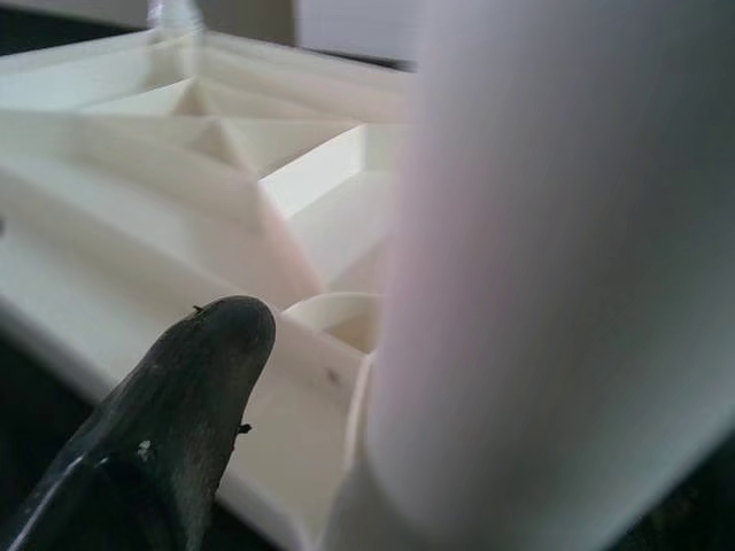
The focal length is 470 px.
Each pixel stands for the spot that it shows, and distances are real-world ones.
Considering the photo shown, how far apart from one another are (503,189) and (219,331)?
0.168 ft

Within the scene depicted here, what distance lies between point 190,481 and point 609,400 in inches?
2.30

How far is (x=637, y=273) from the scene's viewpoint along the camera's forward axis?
5.6cm

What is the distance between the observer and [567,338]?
0.204ft

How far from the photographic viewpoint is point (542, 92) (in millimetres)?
58

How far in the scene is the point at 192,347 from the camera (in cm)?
7.3

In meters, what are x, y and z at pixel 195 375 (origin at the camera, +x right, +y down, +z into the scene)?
(-0.025, 0.016, 0.069)

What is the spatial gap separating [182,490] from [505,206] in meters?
0.058

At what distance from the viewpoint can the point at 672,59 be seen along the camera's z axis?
49mm

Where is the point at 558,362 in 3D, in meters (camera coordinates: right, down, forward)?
(0.027, 0.013, 0.064)

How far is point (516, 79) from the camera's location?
0.061 metres

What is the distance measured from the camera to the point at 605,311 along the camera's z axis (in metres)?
0.059

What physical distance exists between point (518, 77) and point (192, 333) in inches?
2.45

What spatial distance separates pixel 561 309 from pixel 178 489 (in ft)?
0.184

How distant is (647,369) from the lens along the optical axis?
2.41 inches

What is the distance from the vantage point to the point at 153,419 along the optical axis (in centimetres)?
6.1

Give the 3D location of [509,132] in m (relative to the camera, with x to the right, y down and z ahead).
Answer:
(0.019, -0.019, 0.062)
